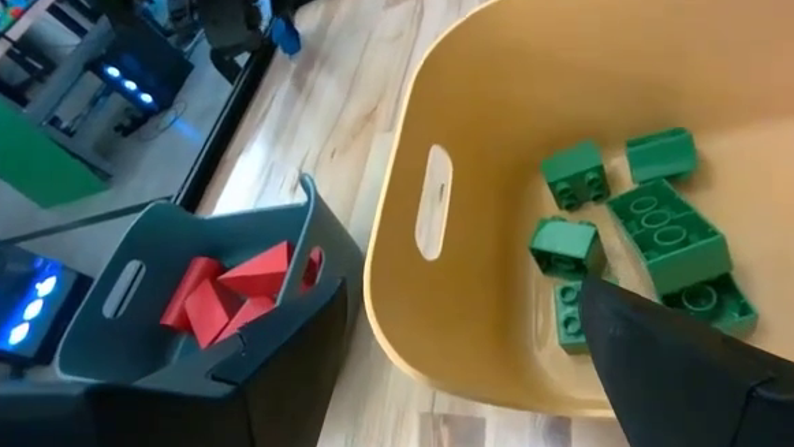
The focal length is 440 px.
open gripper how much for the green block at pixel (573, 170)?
3.1 cm
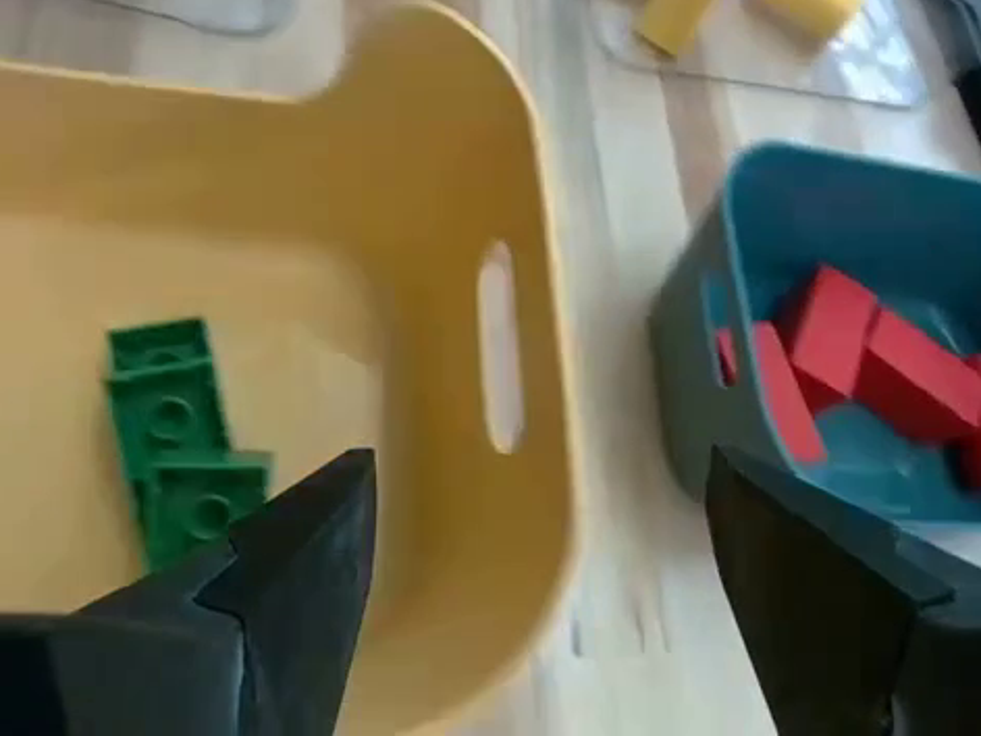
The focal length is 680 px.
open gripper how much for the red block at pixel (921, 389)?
4.0 cm
